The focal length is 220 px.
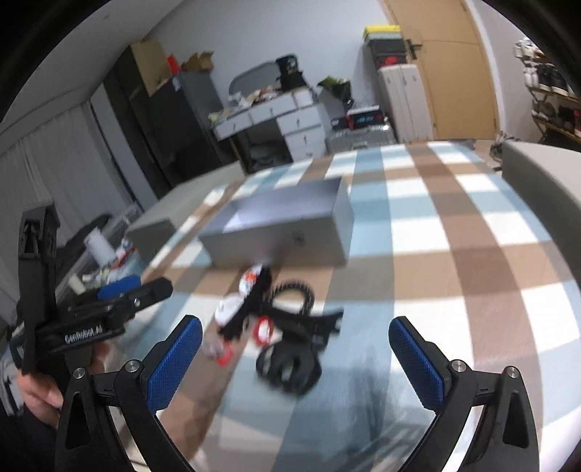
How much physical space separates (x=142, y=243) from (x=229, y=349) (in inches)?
27.87

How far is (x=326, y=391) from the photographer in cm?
13.6

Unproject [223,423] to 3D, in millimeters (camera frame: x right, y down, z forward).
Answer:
(-58, 136, 132)

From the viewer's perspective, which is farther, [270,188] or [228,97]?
[228,97]

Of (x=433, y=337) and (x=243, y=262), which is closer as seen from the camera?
(x=433, y=337)

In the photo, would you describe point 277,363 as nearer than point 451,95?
Yes

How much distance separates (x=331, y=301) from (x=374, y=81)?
6.908 feet

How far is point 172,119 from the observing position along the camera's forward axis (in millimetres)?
1683

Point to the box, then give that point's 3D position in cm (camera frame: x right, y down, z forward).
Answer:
(286, 232), at (-1.0, -1.9, 22.4)

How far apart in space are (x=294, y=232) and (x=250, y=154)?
2030 millimetres

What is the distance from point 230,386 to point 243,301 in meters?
0.087

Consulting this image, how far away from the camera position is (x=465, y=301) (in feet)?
0.473

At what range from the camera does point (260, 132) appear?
2053mm

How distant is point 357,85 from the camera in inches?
60.43

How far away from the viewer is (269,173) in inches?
24.86

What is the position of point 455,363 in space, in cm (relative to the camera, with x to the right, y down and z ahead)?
(6.0, 4.2, 6.1)

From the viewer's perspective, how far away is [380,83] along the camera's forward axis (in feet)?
4.122

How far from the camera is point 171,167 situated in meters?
2.161
